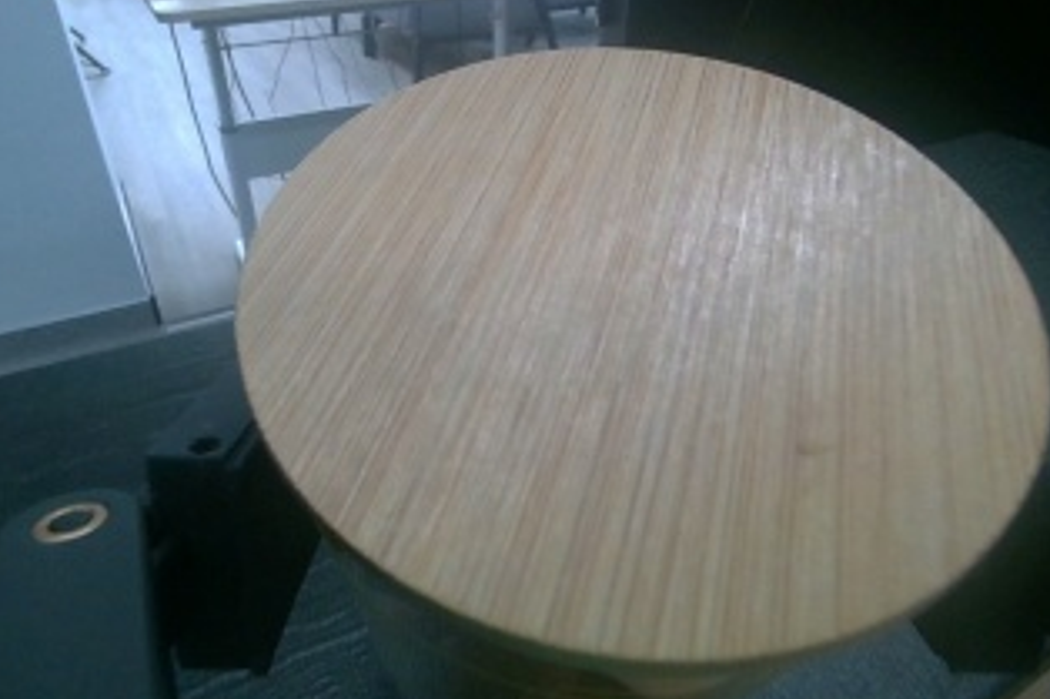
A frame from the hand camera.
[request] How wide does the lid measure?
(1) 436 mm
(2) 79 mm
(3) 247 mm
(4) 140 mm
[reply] 2
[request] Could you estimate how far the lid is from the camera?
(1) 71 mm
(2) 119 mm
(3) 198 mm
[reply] 1
